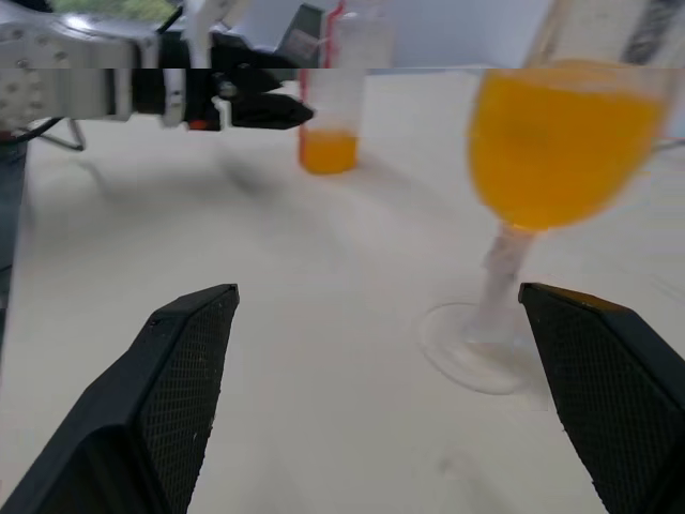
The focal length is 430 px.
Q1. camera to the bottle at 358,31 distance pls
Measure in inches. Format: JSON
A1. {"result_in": 13.9}

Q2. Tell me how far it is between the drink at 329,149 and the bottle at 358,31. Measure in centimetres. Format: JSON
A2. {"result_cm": 10.6}

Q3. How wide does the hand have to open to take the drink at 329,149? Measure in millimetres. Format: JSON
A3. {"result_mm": 54}

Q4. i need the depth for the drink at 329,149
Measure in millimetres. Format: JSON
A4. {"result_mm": 411}

